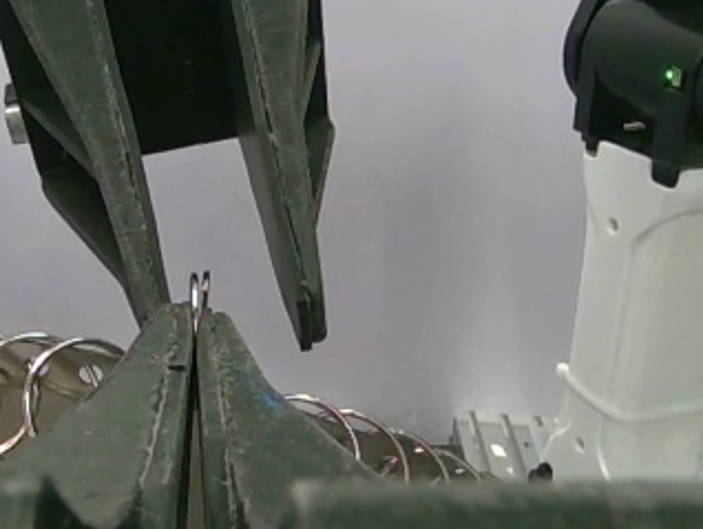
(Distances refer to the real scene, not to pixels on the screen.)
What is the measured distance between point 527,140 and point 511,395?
9.33 inches

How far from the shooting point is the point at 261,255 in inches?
28.97

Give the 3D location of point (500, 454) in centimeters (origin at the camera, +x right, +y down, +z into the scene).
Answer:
(12.3, 16.0, 77.3)

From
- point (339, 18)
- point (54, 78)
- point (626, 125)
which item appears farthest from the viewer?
point (339, 18)

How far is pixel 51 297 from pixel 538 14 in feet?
1.521

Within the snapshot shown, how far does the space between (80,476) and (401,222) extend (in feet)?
2.188

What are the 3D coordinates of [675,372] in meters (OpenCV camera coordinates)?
(0.149, 0.050, 0.438)

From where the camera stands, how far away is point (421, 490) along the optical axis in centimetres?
3.5

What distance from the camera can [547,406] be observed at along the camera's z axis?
822 millimetres

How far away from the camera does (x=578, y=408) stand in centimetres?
46.2

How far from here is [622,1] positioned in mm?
392

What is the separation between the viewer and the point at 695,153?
376 mm

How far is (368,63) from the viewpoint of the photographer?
2.233ft

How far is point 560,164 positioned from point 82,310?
0.421 metres

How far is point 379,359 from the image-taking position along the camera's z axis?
30.94 inches

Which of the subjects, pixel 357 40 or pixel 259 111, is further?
pixel 357 40

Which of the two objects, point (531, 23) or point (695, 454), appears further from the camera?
point (531, 23)

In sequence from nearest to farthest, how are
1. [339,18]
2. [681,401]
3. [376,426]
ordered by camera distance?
[681,401], [339,18], [376,426]

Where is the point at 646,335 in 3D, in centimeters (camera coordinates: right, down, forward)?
(13.3, 3.2, 42.5)

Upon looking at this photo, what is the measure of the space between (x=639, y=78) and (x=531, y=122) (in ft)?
1.080

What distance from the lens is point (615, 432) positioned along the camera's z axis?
449 mm

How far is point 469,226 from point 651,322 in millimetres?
325
